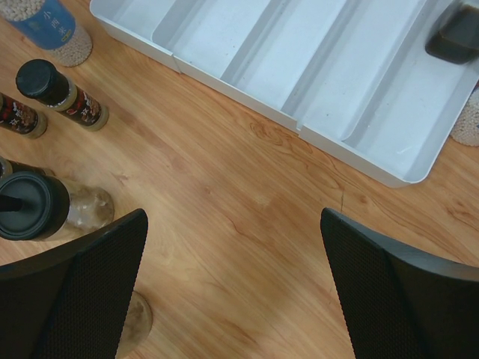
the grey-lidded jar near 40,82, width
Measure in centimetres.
3.6 centimetres
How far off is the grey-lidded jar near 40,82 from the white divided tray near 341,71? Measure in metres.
0.332 metres
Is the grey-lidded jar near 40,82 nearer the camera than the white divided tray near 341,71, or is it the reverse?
the grey-lidded jar
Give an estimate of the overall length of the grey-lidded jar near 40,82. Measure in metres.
0.108 metres
